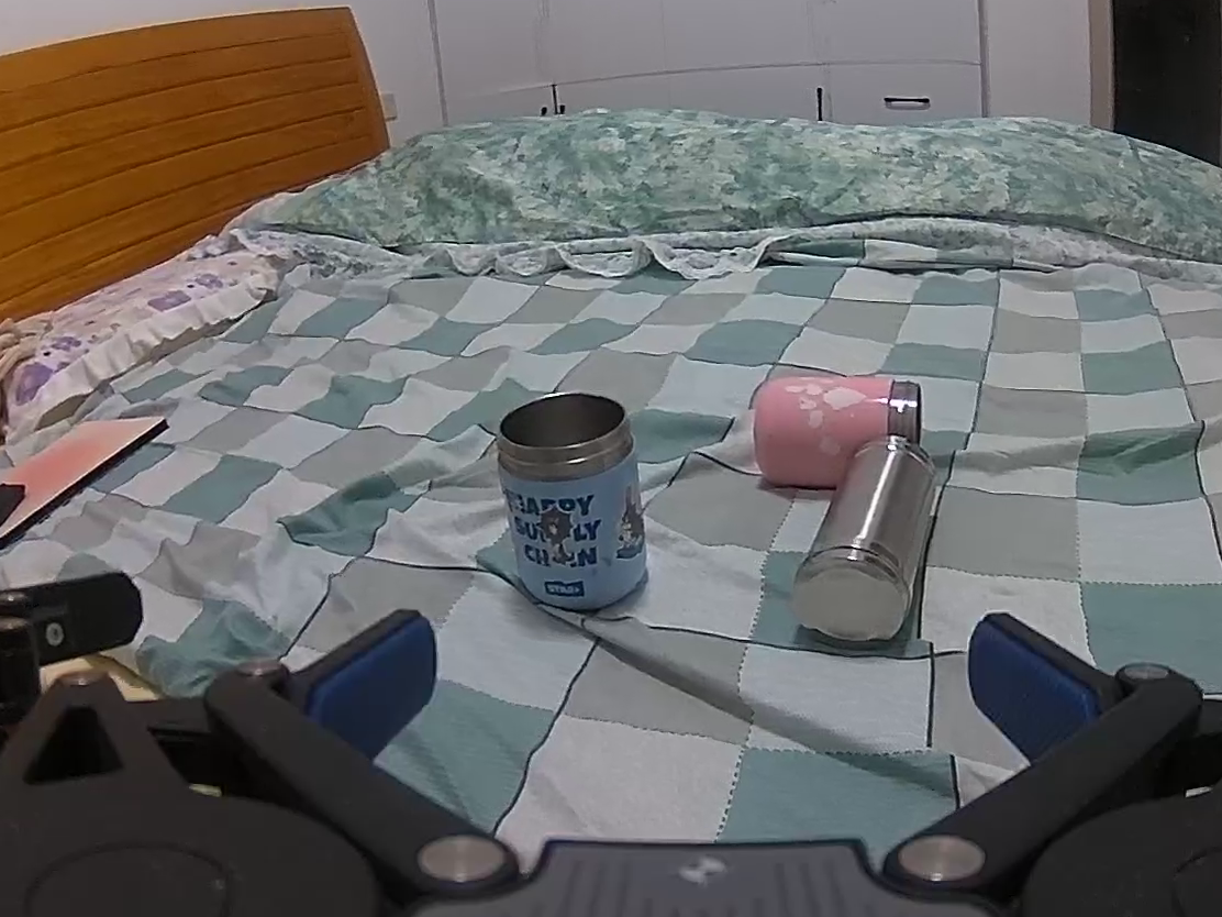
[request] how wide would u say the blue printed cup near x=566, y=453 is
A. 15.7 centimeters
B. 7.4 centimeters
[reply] B
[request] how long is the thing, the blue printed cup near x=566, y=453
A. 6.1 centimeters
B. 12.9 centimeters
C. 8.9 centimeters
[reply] B
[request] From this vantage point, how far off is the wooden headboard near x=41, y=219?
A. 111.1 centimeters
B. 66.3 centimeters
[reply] A
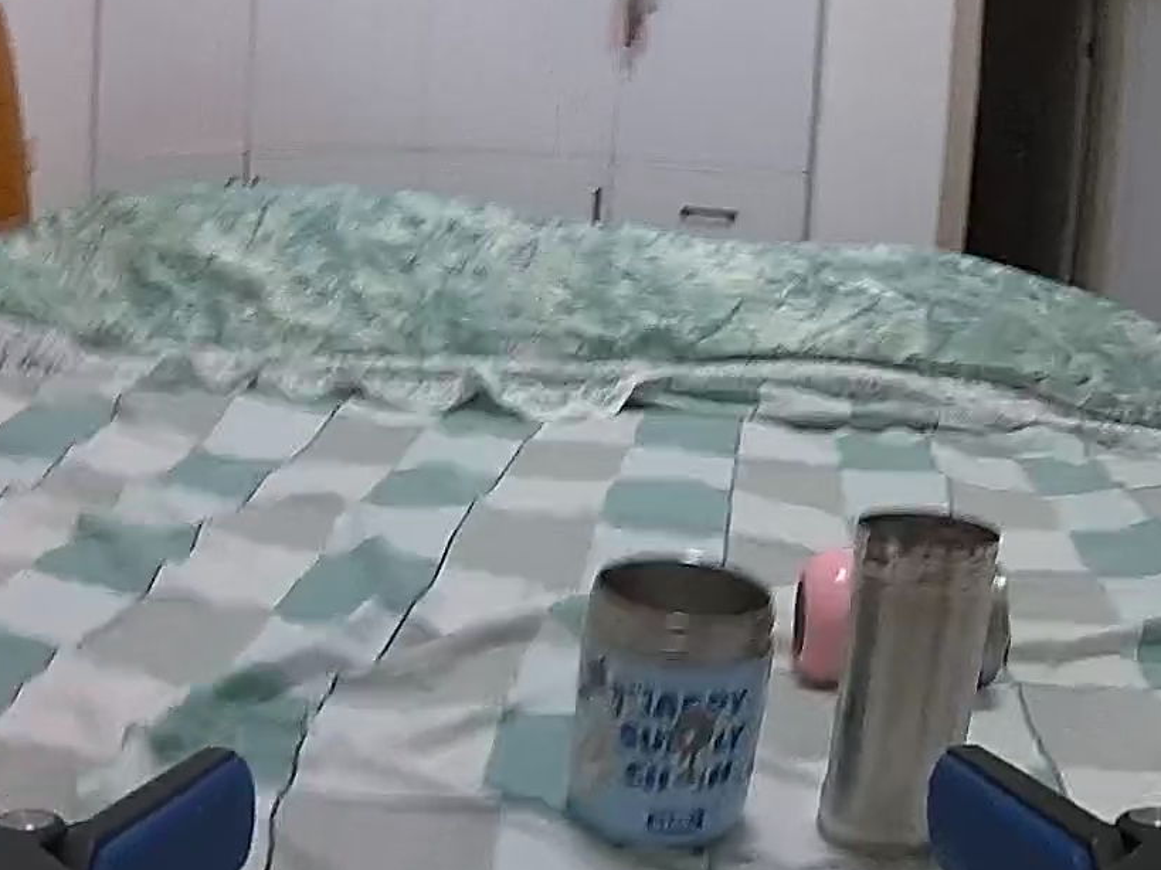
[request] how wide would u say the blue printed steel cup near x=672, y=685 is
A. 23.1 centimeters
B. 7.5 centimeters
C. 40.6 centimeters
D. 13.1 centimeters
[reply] B
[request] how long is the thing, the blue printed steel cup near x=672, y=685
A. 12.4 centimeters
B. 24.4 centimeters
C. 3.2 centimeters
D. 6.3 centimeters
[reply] A
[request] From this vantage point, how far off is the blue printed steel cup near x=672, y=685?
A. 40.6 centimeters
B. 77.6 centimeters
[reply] A
